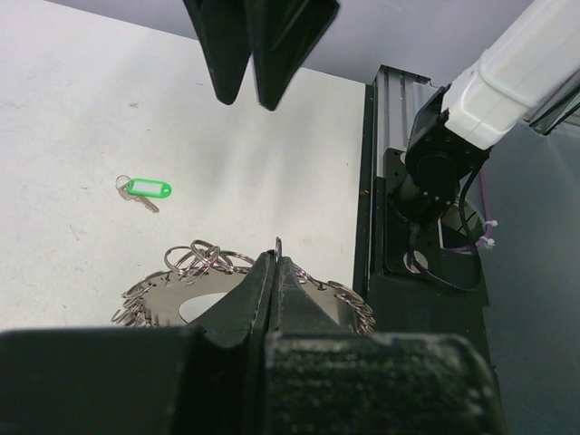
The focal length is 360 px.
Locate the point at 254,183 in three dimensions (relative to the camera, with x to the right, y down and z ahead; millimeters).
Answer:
(-41, -46, 436)

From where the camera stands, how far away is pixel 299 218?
0.420m

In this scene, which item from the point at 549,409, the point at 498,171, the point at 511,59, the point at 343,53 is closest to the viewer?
the point at 511,59

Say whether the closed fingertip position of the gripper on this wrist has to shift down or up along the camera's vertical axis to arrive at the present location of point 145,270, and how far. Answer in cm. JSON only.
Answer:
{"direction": "down", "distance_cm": 3.1}

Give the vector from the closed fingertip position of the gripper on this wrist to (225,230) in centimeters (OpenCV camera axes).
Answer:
(-6.4, -0.7, 24.4)

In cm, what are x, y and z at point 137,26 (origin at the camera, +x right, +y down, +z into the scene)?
(-24.2, -31.2, 56.5)

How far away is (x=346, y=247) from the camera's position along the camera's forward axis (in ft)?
1.348

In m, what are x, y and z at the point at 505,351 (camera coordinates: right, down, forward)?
(0.231, 0.138, 0.375)

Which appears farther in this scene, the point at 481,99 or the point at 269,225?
the point at 269,225

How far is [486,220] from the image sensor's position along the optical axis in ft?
1.554

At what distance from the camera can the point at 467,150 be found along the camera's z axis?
33.3 cm

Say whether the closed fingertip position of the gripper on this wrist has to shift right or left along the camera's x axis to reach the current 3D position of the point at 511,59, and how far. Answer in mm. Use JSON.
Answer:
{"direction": "right", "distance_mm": 178}

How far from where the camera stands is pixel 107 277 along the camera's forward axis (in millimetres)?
341

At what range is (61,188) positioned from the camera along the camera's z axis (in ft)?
1.264

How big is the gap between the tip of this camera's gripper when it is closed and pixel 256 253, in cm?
23.8

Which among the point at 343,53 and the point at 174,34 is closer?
the point at 174,34

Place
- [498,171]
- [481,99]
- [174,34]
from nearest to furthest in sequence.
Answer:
[481,99] → [498,171] → [174,34]

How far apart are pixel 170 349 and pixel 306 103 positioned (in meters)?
0.540

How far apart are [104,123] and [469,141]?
41.9cm

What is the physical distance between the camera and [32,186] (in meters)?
0.380

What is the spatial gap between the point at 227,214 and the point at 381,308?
7.81 inches

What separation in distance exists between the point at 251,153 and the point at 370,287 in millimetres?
224

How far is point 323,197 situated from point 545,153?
41.1cm

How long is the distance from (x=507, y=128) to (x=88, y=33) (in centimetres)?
58.2

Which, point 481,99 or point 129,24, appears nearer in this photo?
point 481,99

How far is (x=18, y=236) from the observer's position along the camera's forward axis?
1.139 ft

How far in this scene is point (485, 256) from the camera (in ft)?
1.446
